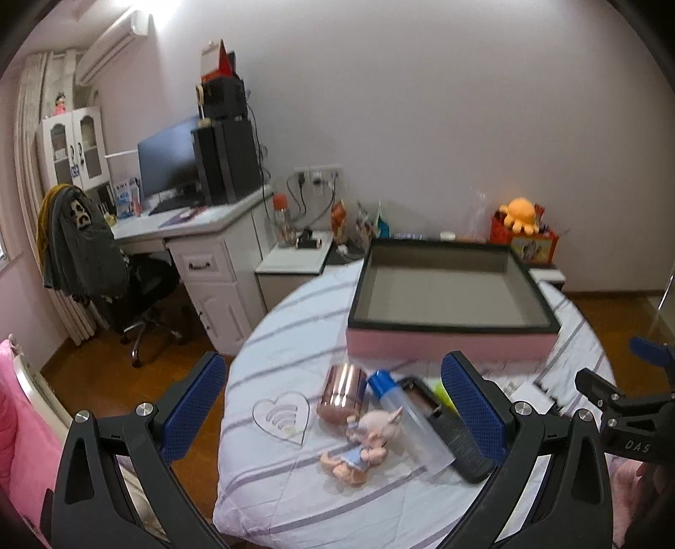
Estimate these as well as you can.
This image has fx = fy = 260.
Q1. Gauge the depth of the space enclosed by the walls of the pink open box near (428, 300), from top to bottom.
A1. About 5.1 centimetres

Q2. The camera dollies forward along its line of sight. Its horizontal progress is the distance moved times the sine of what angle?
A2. About 58 deg

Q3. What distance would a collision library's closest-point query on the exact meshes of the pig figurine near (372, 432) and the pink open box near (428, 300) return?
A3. About 9.6 centimetres

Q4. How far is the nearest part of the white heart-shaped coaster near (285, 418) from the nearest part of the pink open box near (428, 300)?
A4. About 7.9 centimetres

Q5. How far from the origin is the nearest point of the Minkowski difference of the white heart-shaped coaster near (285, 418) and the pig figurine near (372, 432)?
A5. About 3.8 centimetres

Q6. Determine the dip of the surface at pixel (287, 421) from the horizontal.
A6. About 0 deg

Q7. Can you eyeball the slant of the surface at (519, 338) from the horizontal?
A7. About 85 deg

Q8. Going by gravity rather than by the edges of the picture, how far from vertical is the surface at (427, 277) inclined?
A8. About 89 deg

